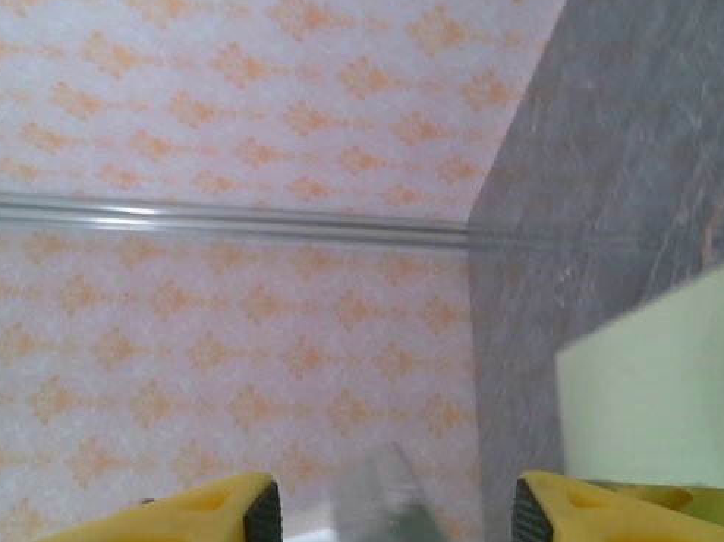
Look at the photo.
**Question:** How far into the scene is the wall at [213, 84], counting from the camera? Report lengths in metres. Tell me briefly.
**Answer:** The wall at [213, 84] sits about 0.601 m away.

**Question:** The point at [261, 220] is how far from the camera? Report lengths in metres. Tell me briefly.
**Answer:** 0.821 m from the camera.

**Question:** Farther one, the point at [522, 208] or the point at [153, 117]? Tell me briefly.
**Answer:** the point at [153, 117]

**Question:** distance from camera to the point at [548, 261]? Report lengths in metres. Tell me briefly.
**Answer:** Around 0.470 m.

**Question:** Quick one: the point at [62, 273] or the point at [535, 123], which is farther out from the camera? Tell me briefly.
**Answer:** I think the point at [62, 273].

